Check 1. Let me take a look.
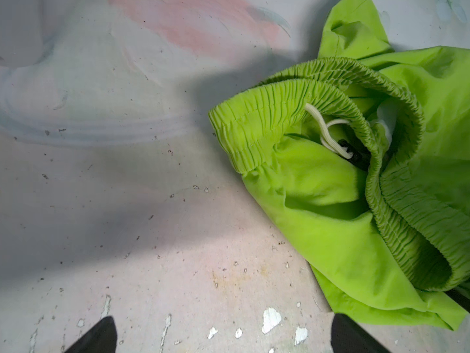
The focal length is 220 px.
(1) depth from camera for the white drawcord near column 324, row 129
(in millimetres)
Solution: 195 millimeters.
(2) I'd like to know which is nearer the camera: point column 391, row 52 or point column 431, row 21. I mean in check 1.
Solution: Point column 391, row 52.
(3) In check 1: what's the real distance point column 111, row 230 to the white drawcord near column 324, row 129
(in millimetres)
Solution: 187 millimeters.
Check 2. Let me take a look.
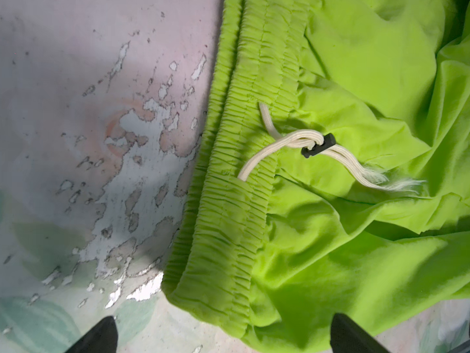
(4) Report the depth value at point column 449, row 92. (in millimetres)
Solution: 248 millimeters.
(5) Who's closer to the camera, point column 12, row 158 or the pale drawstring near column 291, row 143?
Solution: Point column 12, row 158.
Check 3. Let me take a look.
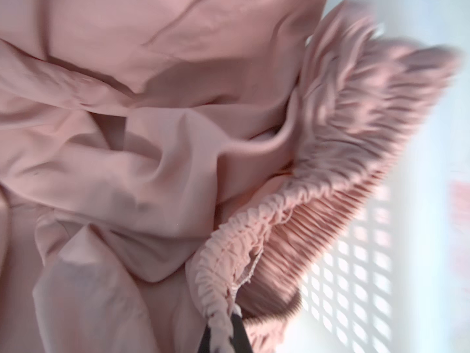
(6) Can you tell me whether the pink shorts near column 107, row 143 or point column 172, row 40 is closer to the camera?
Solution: Point column 172, row 40.
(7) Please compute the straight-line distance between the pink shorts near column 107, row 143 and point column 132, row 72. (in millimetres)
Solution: 53 millimeters.
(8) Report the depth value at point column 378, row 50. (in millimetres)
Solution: 83 millimeters.
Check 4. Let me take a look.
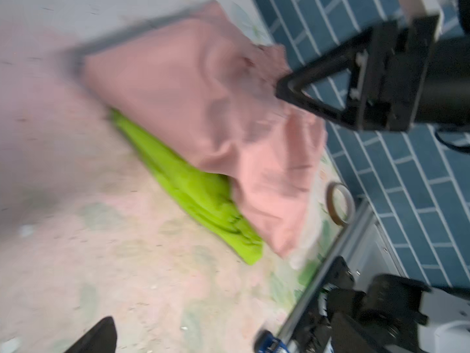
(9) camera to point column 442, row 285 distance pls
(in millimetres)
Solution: 593 millimeters.
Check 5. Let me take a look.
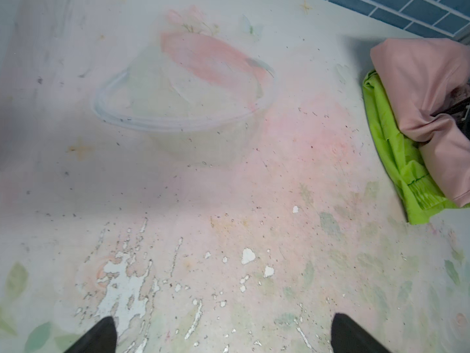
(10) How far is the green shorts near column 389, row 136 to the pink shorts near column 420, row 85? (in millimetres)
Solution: 87 millimeters.
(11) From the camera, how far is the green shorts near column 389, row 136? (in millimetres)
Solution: 426 millimeters.
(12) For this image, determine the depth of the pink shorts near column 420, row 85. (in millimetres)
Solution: 411 millimeters.
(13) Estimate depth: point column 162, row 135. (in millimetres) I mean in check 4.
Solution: 238 millimeters.
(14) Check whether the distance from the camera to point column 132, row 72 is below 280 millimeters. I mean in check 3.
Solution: Yes.
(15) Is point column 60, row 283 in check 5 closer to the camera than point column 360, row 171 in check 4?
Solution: Yes.
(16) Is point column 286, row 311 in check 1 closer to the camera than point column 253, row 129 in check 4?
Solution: Yes.
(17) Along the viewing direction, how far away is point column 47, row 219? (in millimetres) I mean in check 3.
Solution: 168 millimeters.
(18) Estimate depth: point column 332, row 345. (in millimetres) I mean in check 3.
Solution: 192 millimeters.
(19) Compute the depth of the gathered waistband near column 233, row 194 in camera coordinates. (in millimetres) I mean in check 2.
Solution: 129 millimeters.
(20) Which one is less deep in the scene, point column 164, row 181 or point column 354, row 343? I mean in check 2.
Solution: Point column 354, row 343.
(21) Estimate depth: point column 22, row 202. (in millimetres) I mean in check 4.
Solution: 201 millimeters.
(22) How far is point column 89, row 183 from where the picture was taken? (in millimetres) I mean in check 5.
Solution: 232 millimeters.
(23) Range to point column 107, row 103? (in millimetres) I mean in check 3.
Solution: 158 millimeters.
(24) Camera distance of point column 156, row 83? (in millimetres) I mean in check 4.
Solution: 241 millimeters.
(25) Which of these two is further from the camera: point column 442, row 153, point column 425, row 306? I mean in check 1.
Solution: Point column 442, row 153.
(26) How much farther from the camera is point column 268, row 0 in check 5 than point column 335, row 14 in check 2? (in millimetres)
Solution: 247 millimeters.
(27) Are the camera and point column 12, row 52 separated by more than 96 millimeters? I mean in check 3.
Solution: Yes.
